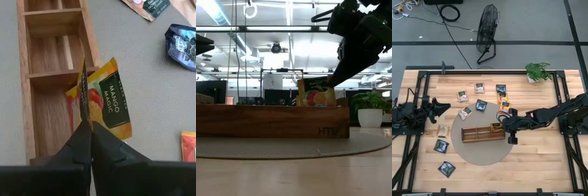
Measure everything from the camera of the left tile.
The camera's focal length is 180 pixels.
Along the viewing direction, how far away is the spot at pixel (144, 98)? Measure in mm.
Its depth is about 228 millimeters.
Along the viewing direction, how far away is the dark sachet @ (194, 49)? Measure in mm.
Its depth is about 259 millimeters.
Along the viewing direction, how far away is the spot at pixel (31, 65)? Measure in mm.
Its depth is about 195 millimeters.
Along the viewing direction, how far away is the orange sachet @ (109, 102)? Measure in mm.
Its depth is about 141 millimeters.
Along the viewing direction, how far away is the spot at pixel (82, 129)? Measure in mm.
Its depth is about 91 millimeters.
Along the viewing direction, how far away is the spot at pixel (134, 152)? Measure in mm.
Its depth is about 70 millimeters.
